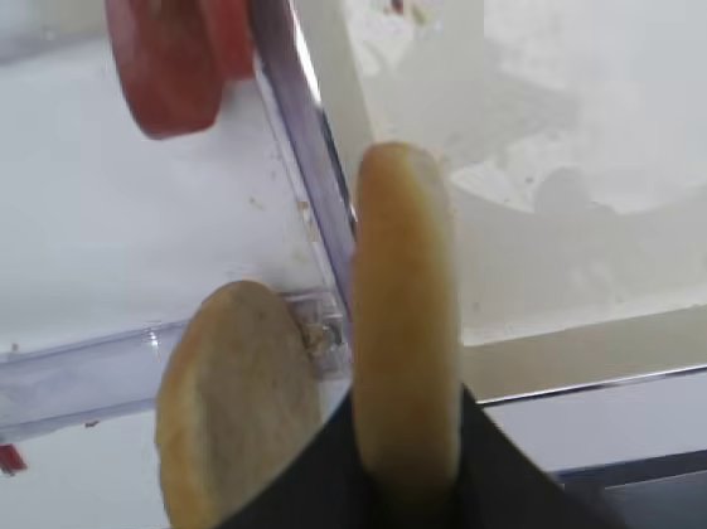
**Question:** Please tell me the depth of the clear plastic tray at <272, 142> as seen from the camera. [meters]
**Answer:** 0.206m

